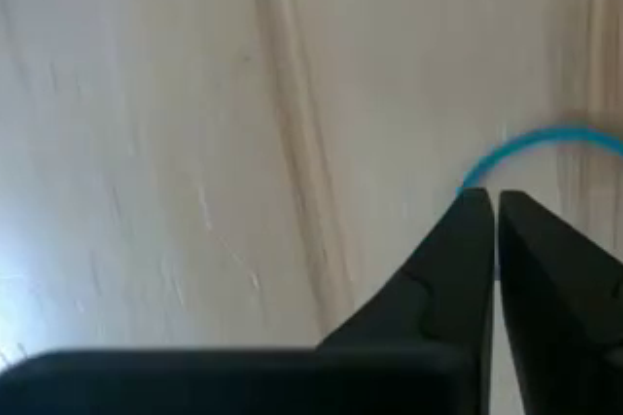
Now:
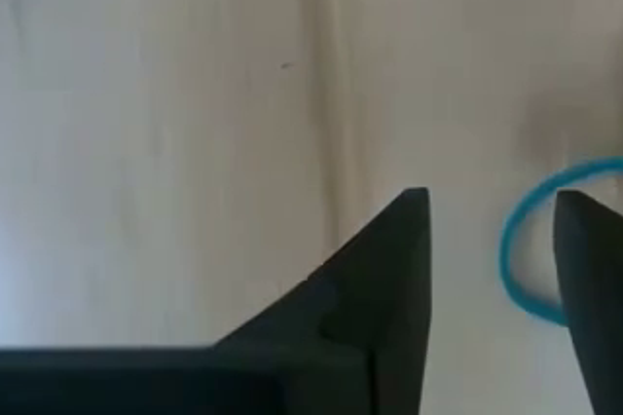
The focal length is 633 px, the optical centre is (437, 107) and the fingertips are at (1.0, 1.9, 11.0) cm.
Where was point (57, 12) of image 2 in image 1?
[41, 26]
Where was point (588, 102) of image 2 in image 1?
[522, 77]
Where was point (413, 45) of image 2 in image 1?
[358, 34]
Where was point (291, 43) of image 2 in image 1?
[245, 37]
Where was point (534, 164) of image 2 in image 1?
[477, 138]
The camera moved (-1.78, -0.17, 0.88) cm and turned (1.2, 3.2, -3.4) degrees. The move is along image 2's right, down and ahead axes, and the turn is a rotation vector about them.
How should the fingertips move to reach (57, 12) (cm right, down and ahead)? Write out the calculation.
Same point in image 1: (41, 26)
Lens distortion: small
With the camera's turn undone = (41, 26) rotated by (-1.2, -3.2, 3.4) degrees = (-3, 11)
Disparity in x = -3 - 57 = -60 px
Pixels from centre = -3 - 437 = -440 px
Depth = (focal length × move right - pixels from centre × move ahead) / disparity = (633 × (-1.78) - (-440) × 0.88) / (-60) = (-1126.74 - (-387.2)) / (-60) = -739.54 / (-60) = 12.3 cm
Right of the camera = (x - centre x) × depth / focal length = (57 - 437) × 12.3 / 633 = -7.4 cm
Down from the camera = (y - centre y) × depth / focal length = (12 - 107) × 12.3 / 633 = -1.8 cm
From the fingertips = (right, down, depth) - fingertips = (-7.4, -1.8, 12.3) - (1.0, 1.9, 11.0) = (-8.4, -3.7, 1.3) cm
Would closing now pinch that exact spot? no
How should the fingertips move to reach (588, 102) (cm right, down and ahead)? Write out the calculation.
Same point in image 1: (522, 77)
Lens distortion: small
With the camera's turn undone = (522, 77) rotated by (-1.2, -3.2, 3.4) degrees = (487, 94)
Disparity in x = 487 - 588 = -101 px
Pixels from centre = 487 - 437 = 50 px
Depth = (focal length × move right - pixels from centre × move ahead) / disparity = (633 × (-1.78) - 50 × 0.88) / (-101) = (-1126.74 - 44) / (-101) = -1170.74 / (-101) = 11.6 cm
Right of the camera = (x - centre x) × depth / focal length = (588 - 437) × 11.6 / 633 = 2.8 cm
Down from the camera = (y - centre y) × depth / focal length = (102 - 107) × 11.6 / 633 = -0.1 cm
From the fingertips = (right, down, depth) - fingertips = (2.8, -0.1, 11.6) - (1.0, 1.9, 11.0) = (1.8, -2.0, 0.6) cm
Would closing now pinch that exact spot? maybe
